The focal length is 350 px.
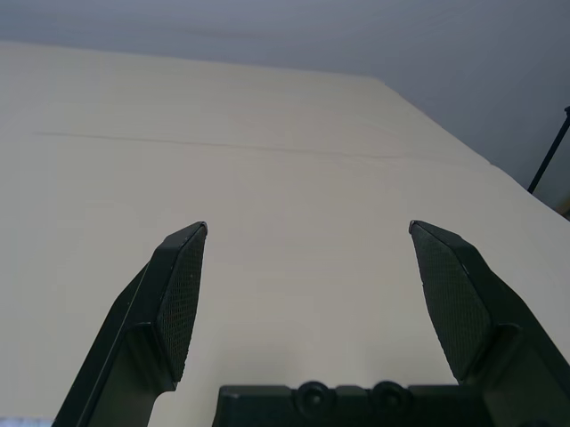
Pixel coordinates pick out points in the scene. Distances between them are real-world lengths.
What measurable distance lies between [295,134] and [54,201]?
29.3cm

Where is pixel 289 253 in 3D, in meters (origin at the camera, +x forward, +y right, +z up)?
(0.276, 0.007, -0.031)

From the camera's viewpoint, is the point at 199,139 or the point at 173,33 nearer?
the point at 199,139

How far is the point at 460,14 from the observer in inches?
30.72

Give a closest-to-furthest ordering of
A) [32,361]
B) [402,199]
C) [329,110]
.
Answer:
[32,361]
[402,199]
[329,110]

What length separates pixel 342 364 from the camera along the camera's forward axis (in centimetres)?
20.6

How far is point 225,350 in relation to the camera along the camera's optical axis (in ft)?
0.668

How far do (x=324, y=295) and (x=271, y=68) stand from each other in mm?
617

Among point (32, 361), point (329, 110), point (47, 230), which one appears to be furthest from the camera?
point (329, 110)

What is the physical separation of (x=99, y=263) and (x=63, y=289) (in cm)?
2.8

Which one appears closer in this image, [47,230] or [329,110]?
[47,230]

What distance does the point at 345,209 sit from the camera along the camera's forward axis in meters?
0.337

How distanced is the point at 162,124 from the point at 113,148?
0.283 ft

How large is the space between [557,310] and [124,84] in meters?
0.597

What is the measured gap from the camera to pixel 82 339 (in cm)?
19.5

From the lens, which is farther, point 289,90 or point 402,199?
point 289,90

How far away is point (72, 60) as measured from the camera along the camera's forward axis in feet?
2.051

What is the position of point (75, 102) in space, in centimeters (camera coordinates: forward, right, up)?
(45.9, -27.0, 14.6)

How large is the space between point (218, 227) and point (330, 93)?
44.9cm

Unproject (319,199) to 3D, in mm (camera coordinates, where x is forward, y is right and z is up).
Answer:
(345, 38, 13)

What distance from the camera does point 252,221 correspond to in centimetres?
30.4

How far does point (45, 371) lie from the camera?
0.179 metres

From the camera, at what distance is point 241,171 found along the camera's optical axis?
0.373 metres
